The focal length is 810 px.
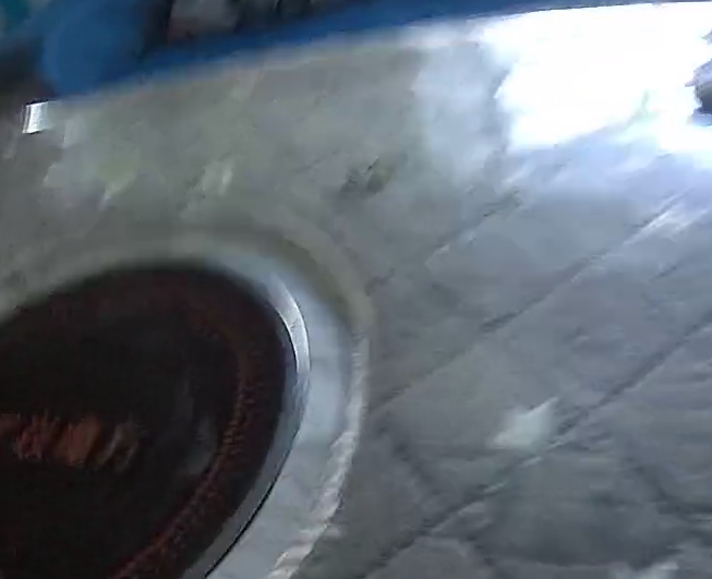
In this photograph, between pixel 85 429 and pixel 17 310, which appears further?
pixel 17 310

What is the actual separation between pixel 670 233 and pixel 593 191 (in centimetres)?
4.4

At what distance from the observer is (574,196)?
0.338m

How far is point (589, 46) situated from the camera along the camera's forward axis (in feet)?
1.443

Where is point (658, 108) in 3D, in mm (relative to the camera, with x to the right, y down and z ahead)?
(148, -92, 373)

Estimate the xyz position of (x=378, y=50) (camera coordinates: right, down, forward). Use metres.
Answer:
(0.017, -0.156, 0.516)

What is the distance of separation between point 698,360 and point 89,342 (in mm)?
268

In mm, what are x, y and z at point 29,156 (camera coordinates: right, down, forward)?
(-245, -108, 582)

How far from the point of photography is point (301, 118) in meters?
0.468

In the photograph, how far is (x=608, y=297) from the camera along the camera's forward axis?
11.27 inches

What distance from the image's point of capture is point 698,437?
229 mm

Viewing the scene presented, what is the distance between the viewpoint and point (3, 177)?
22.30 inches

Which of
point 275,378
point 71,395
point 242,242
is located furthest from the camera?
point 242,242

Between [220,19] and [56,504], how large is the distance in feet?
4.861

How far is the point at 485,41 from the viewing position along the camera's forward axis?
1.570 feet

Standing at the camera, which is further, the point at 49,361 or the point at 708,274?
the point at 49,361

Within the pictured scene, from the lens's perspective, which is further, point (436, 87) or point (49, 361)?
point (436, 87)

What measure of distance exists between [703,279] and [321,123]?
246mm

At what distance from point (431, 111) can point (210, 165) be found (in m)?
0.129

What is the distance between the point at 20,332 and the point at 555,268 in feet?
0.882

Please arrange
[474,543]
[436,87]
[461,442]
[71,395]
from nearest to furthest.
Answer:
[474,543]
[461,442]
[71,395]
[436,87]

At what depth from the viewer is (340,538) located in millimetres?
241

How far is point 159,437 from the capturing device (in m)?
0.307
